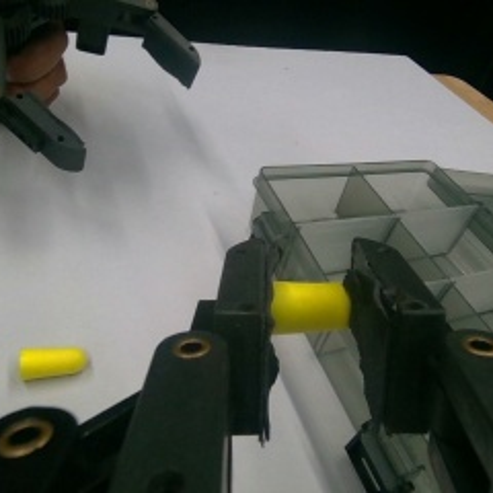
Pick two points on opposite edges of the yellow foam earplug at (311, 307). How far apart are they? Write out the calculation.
Physical span ≈ 1.1 cm
Edge pixels: (311, 284), (311, 329)
Span in the image = 329 - 284 = 45 px
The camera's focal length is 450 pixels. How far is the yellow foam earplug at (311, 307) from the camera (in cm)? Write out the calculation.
Distance from the camera = focal length · physical span / span in the image = 450 · 1.1 / 45 = 11.0 cm
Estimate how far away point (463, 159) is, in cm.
40.7
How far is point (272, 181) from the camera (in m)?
0.255
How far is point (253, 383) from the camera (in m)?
0.076
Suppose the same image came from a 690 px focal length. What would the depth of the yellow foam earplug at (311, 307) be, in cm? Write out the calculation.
Distance from the camera = focal length · physical span / span in the image = 690 · 1.1 / 45 = 16.9 cm
